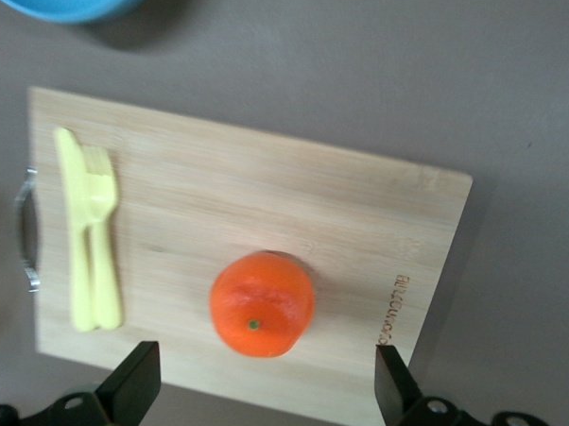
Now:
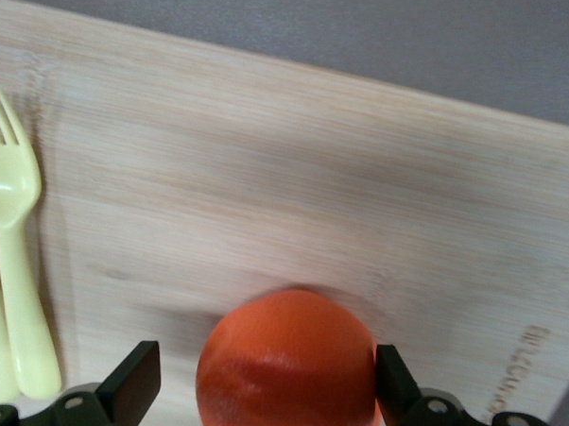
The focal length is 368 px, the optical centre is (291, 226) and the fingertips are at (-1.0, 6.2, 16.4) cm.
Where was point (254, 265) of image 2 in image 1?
[237, 241]
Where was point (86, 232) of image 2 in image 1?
[141, 224]
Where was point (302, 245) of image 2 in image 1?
[263, 228]
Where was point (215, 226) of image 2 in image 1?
[214, 219]
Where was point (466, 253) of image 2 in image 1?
[355, 232]
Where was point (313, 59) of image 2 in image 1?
[265, 127]
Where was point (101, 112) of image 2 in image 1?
[152, 157]
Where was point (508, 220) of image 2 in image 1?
[376, 212]
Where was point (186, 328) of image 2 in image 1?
[198, 282]
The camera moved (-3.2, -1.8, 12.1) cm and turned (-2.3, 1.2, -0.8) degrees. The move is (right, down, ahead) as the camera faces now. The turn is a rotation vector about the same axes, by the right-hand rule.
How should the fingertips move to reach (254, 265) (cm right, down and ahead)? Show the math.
Match in image 1: (237, 241)
Lens distortion: small
Without the rotation = (237, 241) rotated by (2.3, -1.2, 0.8) degrees = (229, 225)
Shift in y = 225 − 265 = -40 px
Pixels from centre = 225 − 226 = -1 px
Depth = (focal length × move down − pixels from centre × move ahead) ÷ shift = (368 × (-1.8) − (-1) × 12.1) ÷ (-40) = (-662.4 − (-12.1)) ÷ (-40) = -650.3 ÷ (-40) = 16.3 cm
Right of the camera = (x − centre x) × depth ÷ focal length = (254 − 291) × 16.3 ÷ 368 = -1.6 cm
Down from the camera = (y − centre y) × depth ÷ focal length = (265 − 226) × 16.3 ÷ 368 = 1.7 cm
Offset = (right, down, depth) − fingertips = (-1.6, 1.7, 16.3) − (-1.0, 6.2, 16.4) = (-0.6, -4.5, -0.1) cm
Between the fingers? no
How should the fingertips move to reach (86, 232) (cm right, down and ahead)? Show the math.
Match in image 1: (141, 224)
Lens distortion: small
Without the rotation = (141, 224) rotated by (2.3, -1.2, 0.8) degrees = (132, 207)
Shift in x = 132 − 86 = 46 px
Pixels from centre = 132 − 291 = -159 px
Depth = (focal length × move right − pixels from centre × move ahead) ÷ shift = (368 × (-3.2) − (-159) × 12.1) ÷ 46 = (-1177.6 − (-1923.9)) ÷ 46 = 746.3 ÷ 46 = 16.2 cm
Right of the camera = (x − centre x) × depth ÷ focal length = (86 − 291) × 16.2 ÷ 368 = -9.0 cm
Down from the camera = (y − centre y) × depth ÷ focal length = (232 − 226) × 16.2 ÷ 368 = 0.3 cm
Offset = (right, down, depth) − fingertips = (-9.0, 0.3, 16.2) − (-1.0, 6.2, 16.4) = (-8.0, -5.9, -0.2) cm
Between the fingers? no
